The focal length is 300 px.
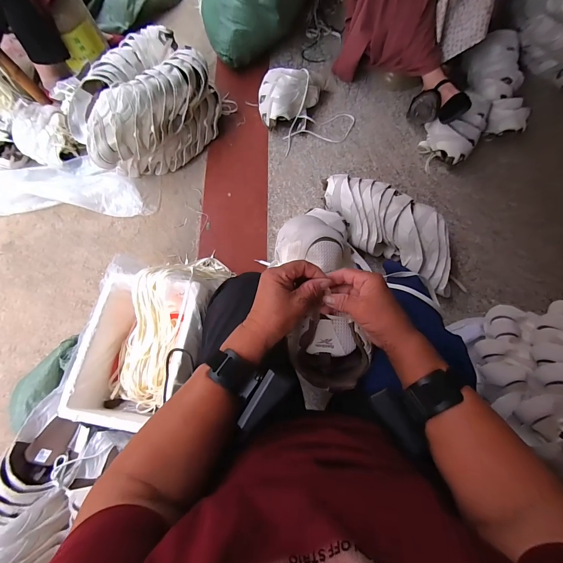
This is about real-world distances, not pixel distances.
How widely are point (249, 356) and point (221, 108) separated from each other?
1030mm

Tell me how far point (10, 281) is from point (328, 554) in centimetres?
118.9

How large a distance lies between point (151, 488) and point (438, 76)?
1.238m

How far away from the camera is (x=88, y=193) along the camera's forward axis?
97.6cm

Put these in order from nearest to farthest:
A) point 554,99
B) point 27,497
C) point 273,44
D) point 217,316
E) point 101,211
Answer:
point 217,316, point 27,497, point 101,211, point 273,44, point 554,99

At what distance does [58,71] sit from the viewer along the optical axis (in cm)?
109.8

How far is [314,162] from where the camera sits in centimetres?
105.1

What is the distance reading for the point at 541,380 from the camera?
624 mm

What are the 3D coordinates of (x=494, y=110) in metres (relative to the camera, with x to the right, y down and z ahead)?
(0.748, -0.602, 1.048)

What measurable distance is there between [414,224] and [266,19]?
2.916 ft

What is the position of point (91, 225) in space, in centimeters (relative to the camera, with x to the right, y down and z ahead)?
(-63.2, -18.7, 99.4)

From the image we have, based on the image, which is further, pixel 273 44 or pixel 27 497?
pixel 273 44

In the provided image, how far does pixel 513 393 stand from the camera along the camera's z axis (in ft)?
2.258

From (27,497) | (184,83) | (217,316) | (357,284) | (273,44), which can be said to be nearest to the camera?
(357,284)

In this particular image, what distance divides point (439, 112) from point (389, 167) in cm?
21.2

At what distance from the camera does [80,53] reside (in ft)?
3.542

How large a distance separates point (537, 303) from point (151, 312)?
3.585ft

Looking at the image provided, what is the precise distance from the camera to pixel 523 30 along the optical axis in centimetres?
115.9

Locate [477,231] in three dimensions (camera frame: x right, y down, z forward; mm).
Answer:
(646, -164, 982)

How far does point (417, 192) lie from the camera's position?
1025mm

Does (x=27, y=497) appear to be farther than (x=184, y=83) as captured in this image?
No

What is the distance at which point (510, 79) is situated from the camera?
1.070m
